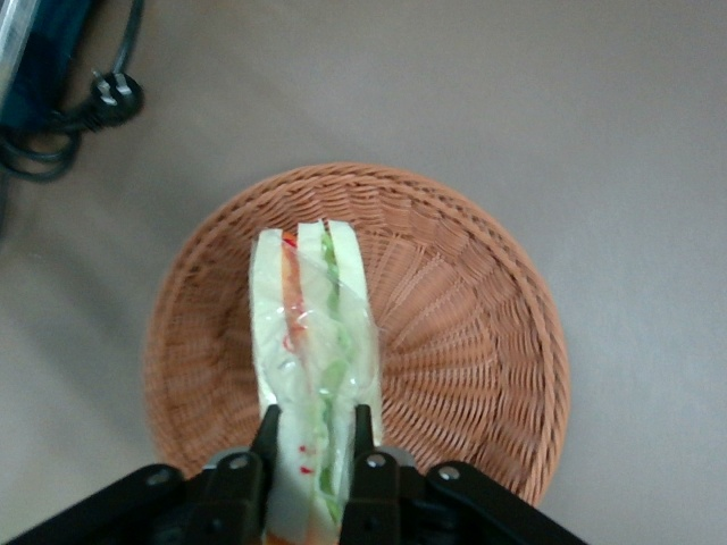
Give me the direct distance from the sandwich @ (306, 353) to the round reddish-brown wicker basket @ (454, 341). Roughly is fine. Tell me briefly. roughly 196 millimetres
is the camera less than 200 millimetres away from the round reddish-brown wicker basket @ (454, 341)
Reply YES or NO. NO
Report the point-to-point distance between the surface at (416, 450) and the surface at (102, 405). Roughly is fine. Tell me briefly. Somewhere around 281 millimetres.
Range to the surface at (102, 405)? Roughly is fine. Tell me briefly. Maybe 391 millimetres.
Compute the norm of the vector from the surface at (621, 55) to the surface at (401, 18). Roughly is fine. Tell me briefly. About 161 millimetres, straight-line.
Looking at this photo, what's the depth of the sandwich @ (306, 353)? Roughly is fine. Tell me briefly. About 145 millimetres.
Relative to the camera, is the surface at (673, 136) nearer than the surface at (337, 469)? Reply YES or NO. NO
